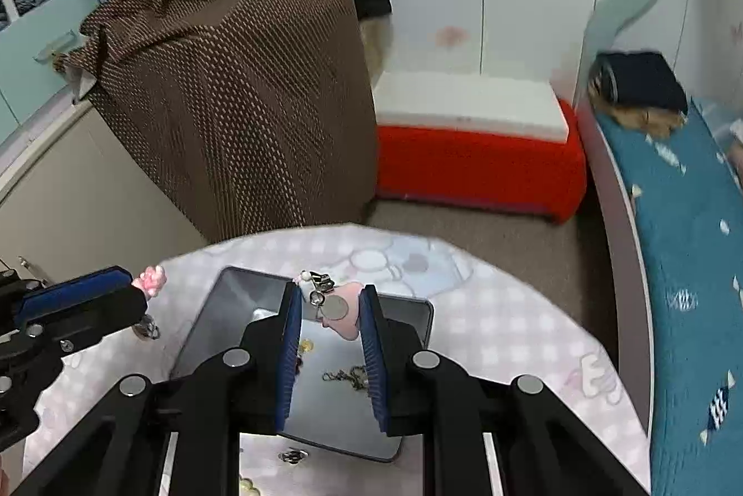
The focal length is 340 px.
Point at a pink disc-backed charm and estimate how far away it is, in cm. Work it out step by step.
Location: (345, 324)
Endpoints: (338, 334), (343, 284)
Apparent size = √((343 − 338)² + (334 − 284)²) = 50 px
Actual size ≈ 2.0 cm
Depth = focal length × actual size / apparent size = 340 × 2.0 / 50 = 13.6 cm
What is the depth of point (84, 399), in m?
0.23
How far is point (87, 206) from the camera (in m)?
0.70
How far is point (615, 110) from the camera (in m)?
0.71
